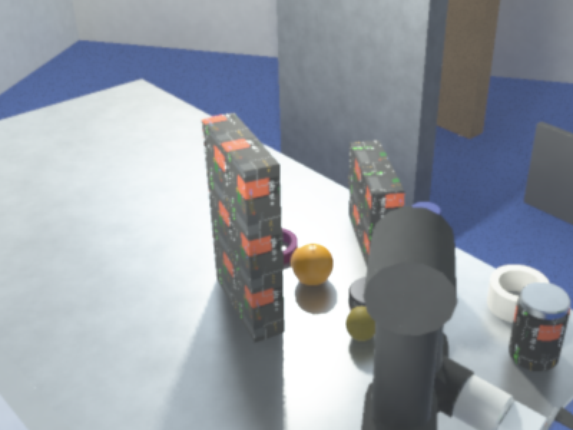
- Please tell me the depth of the surface at (x=404, y=152) as seen from the camera. Give it in mm.
- 2533 millimetres
- Please report the distance between the lens and the jar located at (x=539, y=326). Give it in mm.
- 1077 millimetres
- how far away is the jar located at (x=539, y=326) from the surface at (x=560, y=303)
Give it in mm.
- 49 millimetres
- Distance from the surface at (x=205, y=245) to the box located at (x=245, y=224)? Give it in mm.
- 373 millimetres
- Estimate the distance between the camera and the box located at (x=245, y=224). Give it in mm.
- 1094 millimetres
